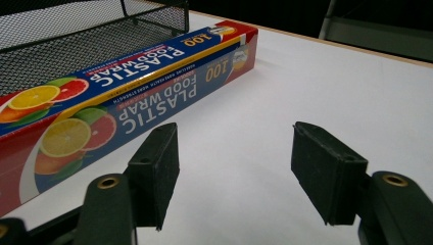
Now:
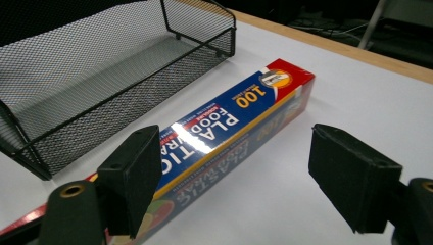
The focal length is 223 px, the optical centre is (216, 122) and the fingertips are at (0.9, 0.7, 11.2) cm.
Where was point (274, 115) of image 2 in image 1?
[220, 55]
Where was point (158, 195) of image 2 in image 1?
[96, 102]
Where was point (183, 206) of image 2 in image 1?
[127, 135]
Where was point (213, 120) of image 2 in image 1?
[160, 53]
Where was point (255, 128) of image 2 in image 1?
[202, 61]
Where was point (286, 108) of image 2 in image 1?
[232, 53]
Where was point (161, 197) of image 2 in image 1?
[100, 105]
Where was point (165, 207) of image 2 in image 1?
[106, 124]
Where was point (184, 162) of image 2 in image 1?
[126, 78]
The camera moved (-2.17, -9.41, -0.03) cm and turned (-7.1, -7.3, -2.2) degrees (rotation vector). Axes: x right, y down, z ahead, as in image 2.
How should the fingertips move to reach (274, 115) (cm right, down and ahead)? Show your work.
Match in image 1: (220, 55)
Lens distortion: small
With the camera's turn undone = (220, 55) rotated by (7.1, 7.3, 2.2) degrees = (253, 23)
Shift in y = 23 - 115 = -92 px
Pixels from centre = 23 - 122 = -99 px
Depth = (focal length * move down - pixels from centre * move ahead) / shift = (223 * (-9.41) - (-99) * (-0.03)) / (-92) = (-2098.43 - 2.97) / (-92) = -2101.4 / (-92) = 22.8 cm
Right of the camera = (x - centre x) * depth / focal length = (274 - 216) * 22.8 / 223 = 5.9 cm
Down from the camera = (y - centre y) * depth / focal length = (115 - 122) * 22.8 / 223 = -0.7 cm
Offset = (right, down, depth) - fingertips = (5.9, -0.7, 22.8) - (0.9, 0.7, 11.2) = (5.0, -1.4, 11.6) cm
Between the fingers? no
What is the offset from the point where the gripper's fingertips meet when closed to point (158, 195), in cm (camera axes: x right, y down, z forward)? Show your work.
Match in image 1: (96, 102)
Lens distortion: small
With the camera's turn undone = (96, 102) rotated by (7.1, 7.3, 2.2) degrees = (130, 72)
Shift in y = 72 - 195 = -123 px
Pixels from centre = 72 - 122 = -50 px
Depth = (focal length * move down - pixels from centre * move ahead) / shift = (223 * (-9.41) - (-50) * (-0.03)) / (-123) = (-2098.43 - 1.5) / (-123) = -2099.93 / (-123) = 17.1 cm
Right of the camera = (x - centre x) * depth / focal length = (158 - 216) * 17.1 / 223 = -4.4 cm
Down from the camera = (y - centre y) * depth / focal length = (195 - 122) * 17.1 / 223 = 5.6 cm
Offset = (right, down, depth) - fingertips = (-4.4, 5.6, 17.1) - (0.9, 0.7, 11.2) = (-5.3, 4.9, 5.9) cm
Between the fingers? no
